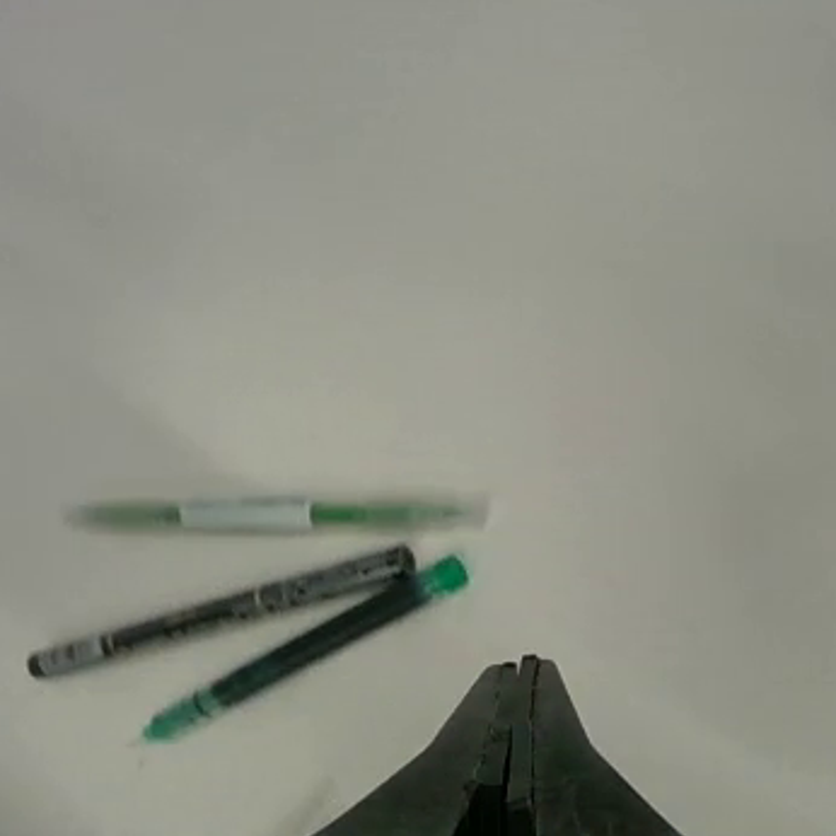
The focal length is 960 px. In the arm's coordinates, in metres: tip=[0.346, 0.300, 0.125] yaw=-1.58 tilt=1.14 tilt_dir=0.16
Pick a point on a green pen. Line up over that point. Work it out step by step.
Green pen: at (257, 513)
Spot straight below the gripper: (673, 719)
Gap right in the picture ≈ -0.127 m
Gap up in the picture ≈ 0.067 m
Picture right, in the arm's axes = (cos(yaw), sin(yaw)) = (cos(-1.58), sin(-1.58)) = (-0.009, -1.000)
Picture up, in the arm's axes = (-sin(yaw), cos(yaw)) = (1.000, -0.009)
Move = gap right × picture right + gap up × picture up = -0.127 × (-0.009, -1.000) + 0.067 × (1.000, -0.009) = (0.068, 0.126) m
Goal = tip + move = (0.346, 0.300) + (0.068, 0.126) = (0.414, 0.426) m
Length of the move = √(0.068² + 0.126²) = 0.143 m
Already lined up (within 0.02 m)? 0.143 ≥ 0.02, so no
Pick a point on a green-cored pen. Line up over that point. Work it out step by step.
Green-cored pen: at (445, 576)
Spot straight below the gripper: (673, 719)
Gap right in the picture ≈ -0.061 m
Gap up in the picture ≈ 0.041 m
Picture right, in the arm's axes = (cos(yaw), sin(yaw)) = (cos(-1.58), sin(-1.58)) = (-0.009, -1.000)
Picture up, in the arm's axes = (-sin(yaw), cos(yaw)) = (1.000, -0.009)
Move = gap right × picture right + gap up × picture up = -0.061 × (-0.009, -1.000) + 0.041 × (1.000, -0.009) = (0.042, 0.061) m
Goal = tip + move = (0.346, 0.300) + (0.042, 0.061) = (0.388, 0.361) m
Length of the move = √(0.042² + 0.061²) = 0.074 m
Already lined up (within 0.02 m)? 0.074 ≥ 0.02, so no
